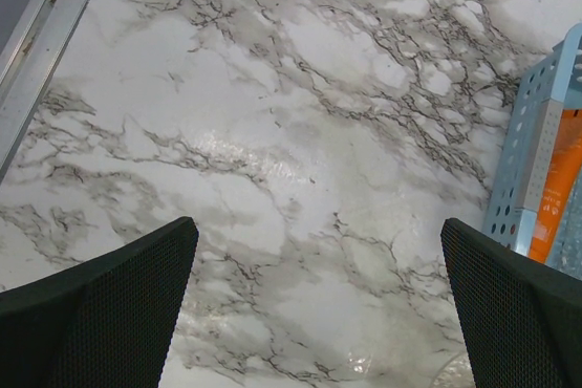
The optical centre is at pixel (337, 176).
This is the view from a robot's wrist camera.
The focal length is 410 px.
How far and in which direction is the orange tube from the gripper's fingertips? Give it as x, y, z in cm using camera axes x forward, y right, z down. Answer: (17.5, 20.0, -5.8)
